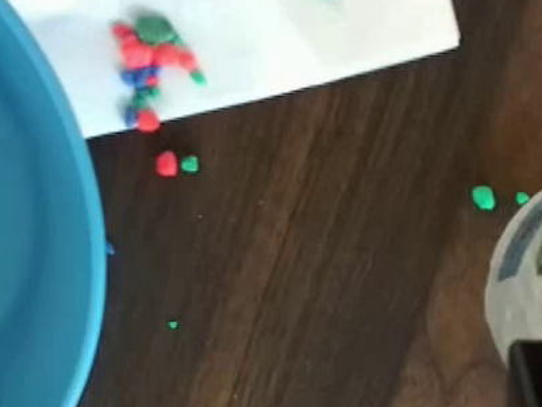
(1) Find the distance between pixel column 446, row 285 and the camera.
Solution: 0.298 metres
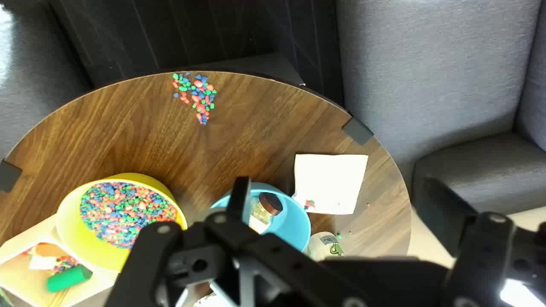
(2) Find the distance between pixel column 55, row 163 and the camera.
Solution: 0.462 metres
